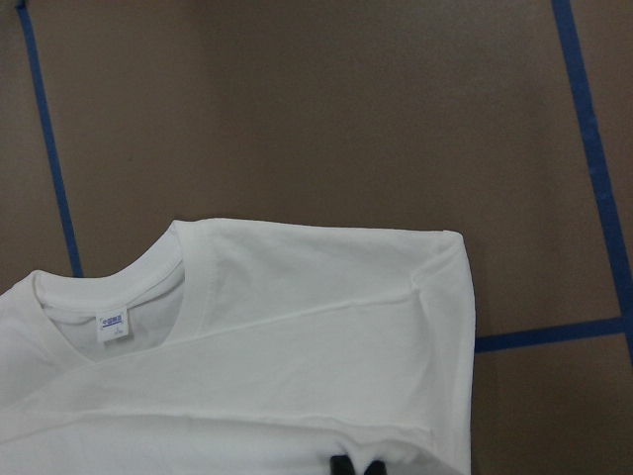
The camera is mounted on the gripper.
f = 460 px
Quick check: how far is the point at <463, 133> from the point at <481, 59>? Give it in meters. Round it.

0.05 m.

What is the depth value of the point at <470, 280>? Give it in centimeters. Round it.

29 cm.

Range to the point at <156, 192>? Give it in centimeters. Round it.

36 cm.

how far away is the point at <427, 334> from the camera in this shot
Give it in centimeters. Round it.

30 cm.

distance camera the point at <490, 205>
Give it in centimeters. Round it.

30 cm.

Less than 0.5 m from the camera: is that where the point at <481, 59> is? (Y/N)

Y.

